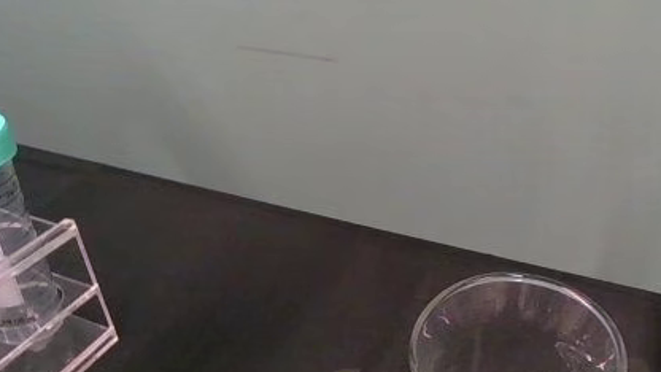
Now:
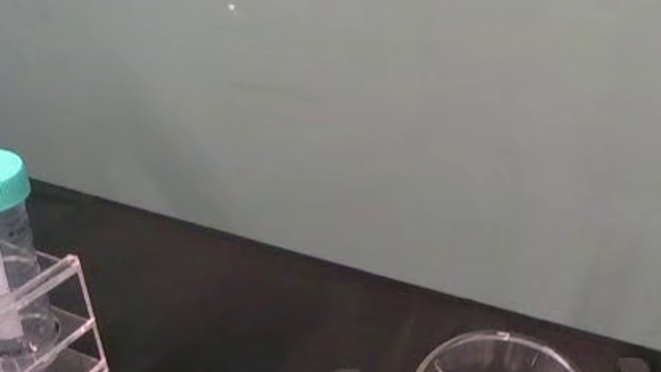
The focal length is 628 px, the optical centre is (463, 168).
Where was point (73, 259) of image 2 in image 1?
[70, 223]
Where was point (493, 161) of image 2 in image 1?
[511, 116]
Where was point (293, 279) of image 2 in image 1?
[305, 239]
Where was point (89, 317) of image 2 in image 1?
[92, 283]
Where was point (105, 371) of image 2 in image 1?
[115, 338]
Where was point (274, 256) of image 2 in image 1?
[285, 218]
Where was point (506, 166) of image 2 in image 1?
[525, 120]
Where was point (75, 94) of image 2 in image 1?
[86, 68]
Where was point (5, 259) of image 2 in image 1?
out of view
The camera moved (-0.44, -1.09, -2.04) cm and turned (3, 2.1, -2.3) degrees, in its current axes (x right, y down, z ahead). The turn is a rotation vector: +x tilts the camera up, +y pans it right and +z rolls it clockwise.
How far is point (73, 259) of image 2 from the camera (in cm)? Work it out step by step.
Match in image 1: (70, 223)
Lens distortion: small
Corrected for the turn = (70, 223) rotated by (-3, -2.1, 2.3) degrees = (32, 241)
Parallax in x = 32 − 73 = -41 px
Pixels from centre = 32 − 463 = -431 px
Depth = (focal length × move right − pixels from centre × move ahead) / parallax = (628 × (-0.44) − (-431) × (-2.04)) / (-41) = (-276.32 − 879.24) / (-41) = -1155.56 / (-41) = 28.2 cm
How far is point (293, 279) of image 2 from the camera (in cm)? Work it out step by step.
Match in image 1: (305, 239)
Lens distortion: small
Corrected for the turn = (305, 239) rotated by (-3, -2.1, 2.3) degrees = (276, 266)
Parallax in x = 276 − 293 = -17 px
Pixels from centre = 276 − 463 = -187 px
Depth = (focal length × move right − pixels from centre × move ahead) / parallax = (628 × (-0.44) − (-187) × (-2.04)) / (-17) = (-276.32 − 381.48) / (-17) = -657.8 / (-17) = 38.7 cm
